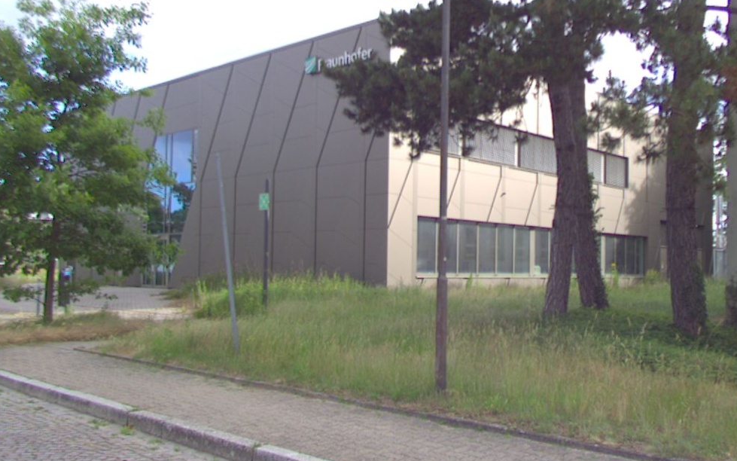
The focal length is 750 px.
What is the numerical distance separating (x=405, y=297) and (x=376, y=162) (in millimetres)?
6107

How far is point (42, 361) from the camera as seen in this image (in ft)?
37.9

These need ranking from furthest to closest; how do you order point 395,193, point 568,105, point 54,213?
point 395,193, point 568,105, point 54,213

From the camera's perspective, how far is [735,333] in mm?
16302

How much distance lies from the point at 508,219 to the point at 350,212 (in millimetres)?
7544

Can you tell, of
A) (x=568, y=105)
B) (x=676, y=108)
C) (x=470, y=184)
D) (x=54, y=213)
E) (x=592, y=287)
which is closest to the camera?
(x=676, y=108)

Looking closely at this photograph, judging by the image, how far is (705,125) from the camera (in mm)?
8576

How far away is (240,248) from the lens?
1288 inches

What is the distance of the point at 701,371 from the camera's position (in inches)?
338

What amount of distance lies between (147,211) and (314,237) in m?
13.0

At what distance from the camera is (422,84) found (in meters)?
11.5

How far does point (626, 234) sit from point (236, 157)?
20262 millimetres

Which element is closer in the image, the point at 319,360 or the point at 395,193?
the point at 319,360

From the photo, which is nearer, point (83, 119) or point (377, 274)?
point (83, 119)

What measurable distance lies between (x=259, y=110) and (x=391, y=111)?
20418 mm

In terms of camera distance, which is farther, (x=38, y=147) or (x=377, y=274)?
(x=377, y=274)

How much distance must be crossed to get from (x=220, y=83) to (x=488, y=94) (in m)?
25.3

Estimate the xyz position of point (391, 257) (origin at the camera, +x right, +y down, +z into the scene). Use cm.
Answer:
(83, 94, 2637)

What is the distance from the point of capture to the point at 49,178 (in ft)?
47.5

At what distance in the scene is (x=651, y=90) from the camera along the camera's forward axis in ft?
30.0

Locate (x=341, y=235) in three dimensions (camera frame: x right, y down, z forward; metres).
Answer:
(-0.96, 0.17, 28.01)

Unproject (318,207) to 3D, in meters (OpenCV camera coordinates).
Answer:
(-1.86, -0.85, 29.02)

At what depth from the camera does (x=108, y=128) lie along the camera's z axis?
49.0 ft
